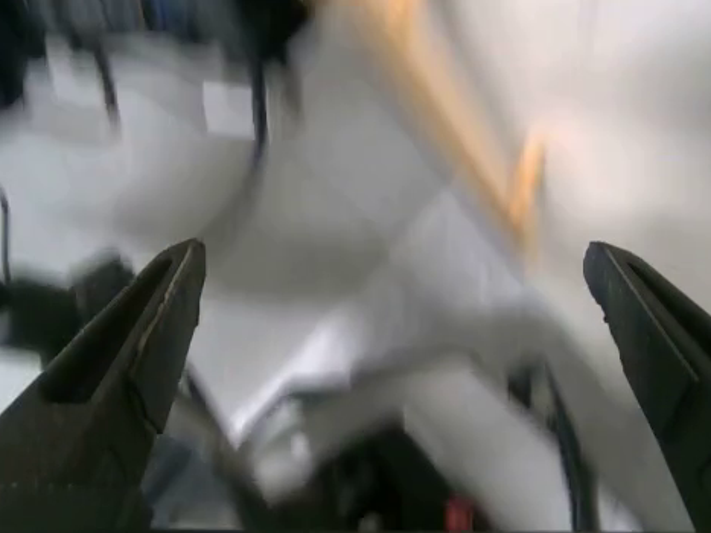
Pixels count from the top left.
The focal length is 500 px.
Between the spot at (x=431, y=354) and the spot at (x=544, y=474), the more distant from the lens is the spot at (x=431, y=354).
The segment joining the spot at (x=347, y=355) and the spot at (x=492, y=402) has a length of 39.3 cm.
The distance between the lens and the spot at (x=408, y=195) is 96.3 cm.
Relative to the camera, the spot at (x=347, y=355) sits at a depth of 95.1 cm.
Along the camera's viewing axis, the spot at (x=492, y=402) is 60.2 cm out.
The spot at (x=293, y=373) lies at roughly 99.7 cm from the camera.
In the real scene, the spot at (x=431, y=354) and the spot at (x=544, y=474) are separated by 31.9 cm, point to point.
